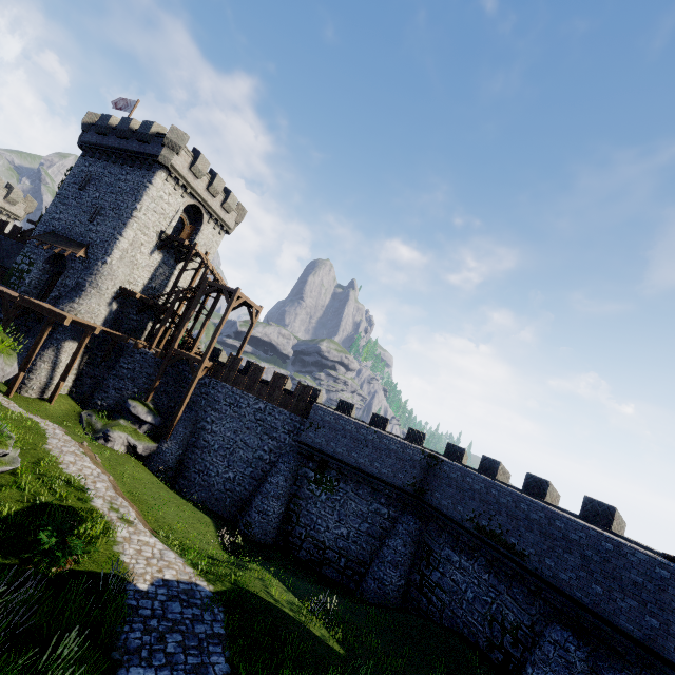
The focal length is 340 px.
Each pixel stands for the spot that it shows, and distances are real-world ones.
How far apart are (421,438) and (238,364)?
47.4 ft

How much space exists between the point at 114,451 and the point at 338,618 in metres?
17.1

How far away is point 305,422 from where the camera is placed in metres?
22.9

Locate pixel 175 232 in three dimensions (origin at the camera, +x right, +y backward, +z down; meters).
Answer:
(-17.34, -36.16, -11.24)

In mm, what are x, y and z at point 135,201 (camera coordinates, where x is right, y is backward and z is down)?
(-16326, -27281, -10955)

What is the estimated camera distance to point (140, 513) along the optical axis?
15.4 m

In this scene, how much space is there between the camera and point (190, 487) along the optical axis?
77.1 ft

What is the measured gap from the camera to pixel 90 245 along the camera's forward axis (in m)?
27.2

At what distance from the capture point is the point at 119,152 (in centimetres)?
2877

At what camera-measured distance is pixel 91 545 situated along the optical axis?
1045cm

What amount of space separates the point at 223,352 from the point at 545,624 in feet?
88.5

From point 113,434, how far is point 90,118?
2843 centimetres

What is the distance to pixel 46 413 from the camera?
22.1 meters

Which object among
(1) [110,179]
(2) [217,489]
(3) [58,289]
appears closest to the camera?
(2) [217,489]

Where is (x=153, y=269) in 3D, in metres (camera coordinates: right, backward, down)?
(-16.38, -30.05, -6.06)

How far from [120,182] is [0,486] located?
2532 centimetres

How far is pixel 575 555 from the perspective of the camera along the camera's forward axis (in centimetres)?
1281

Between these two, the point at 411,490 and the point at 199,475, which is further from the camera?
the point at 199,475

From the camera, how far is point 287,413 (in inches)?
918

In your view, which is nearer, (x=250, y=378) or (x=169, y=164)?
(x=250, y=378)

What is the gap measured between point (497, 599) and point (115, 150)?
133 feet

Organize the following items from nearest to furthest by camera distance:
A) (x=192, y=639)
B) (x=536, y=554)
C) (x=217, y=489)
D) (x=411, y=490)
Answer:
(x=192, y=639) < (x=536, y=554) < (x=411, y=490) < (x=217, y=489)

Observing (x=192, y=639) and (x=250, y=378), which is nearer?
(x=192, y=639)
